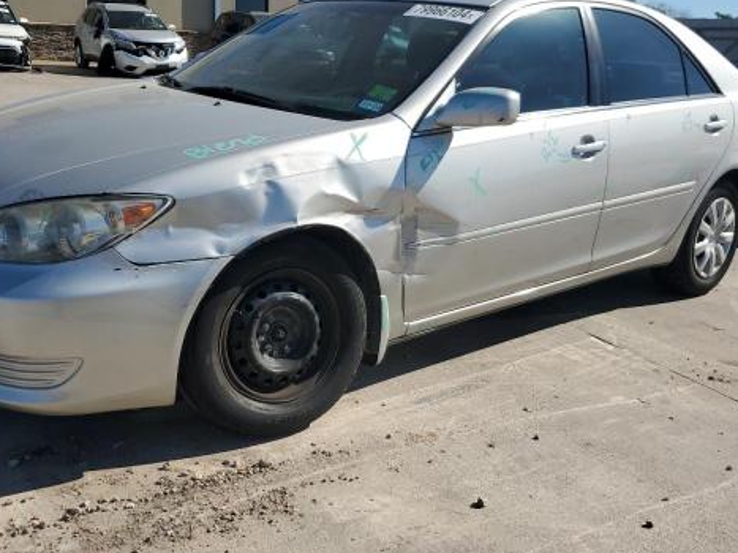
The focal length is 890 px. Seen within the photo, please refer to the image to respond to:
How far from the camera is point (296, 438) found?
11.2 feet

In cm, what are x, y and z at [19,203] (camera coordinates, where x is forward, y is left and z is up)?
(281, 111, 23)

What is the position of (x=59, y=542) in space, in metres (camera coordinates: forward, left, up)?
(2.66, 0.92, -0.79)

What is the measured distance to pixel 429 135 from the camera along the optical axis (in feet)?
11.6

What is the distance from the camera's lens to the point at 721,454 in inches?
139

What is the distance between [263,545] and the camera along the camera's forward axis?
8.96ft

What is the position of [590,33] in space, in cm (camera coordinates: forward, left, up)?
(439, -108, 119)

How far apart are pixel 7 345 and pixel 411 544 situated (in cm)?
139

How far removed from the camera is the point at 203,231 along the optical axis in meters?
2.92

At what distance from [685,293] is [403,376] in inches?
88.5

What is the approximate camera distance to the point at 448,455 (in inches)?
132

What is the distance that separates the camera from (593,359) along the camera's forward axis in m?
4.41

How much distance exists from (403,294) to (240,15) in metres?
19.6

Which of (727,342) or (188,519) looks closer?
(188,519)

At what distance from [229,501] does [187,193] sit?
3.34ft

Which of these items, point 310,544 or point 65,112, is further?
point 65,112

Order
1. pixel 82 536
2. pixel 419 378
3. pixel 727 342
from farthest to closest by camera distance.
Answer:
pixel 727 342 > pixel 419 378 > pixel 82 536

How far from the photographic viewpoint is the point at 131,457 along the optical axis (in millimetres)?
3182

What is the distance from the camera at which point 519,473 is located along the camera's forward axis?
129 inches

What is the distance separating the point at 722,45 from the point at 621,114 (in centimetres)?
2943

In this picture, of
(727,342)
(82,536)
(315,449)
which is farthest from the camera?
(727,342)

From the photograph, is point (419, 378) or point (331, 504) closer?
point (331, 504)

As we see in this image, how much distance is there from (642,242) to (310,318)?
7.26ft
